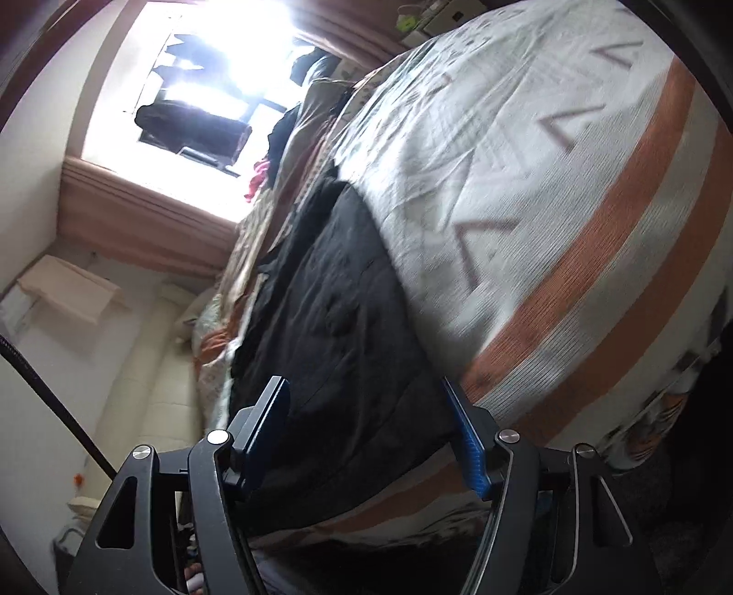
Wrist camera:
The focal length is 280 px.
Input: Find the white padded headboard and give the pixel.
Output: (150,375)
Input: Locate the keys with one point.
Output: No keys in view.
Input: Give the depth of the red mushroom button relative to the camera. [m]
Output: No red mushroom button in view.
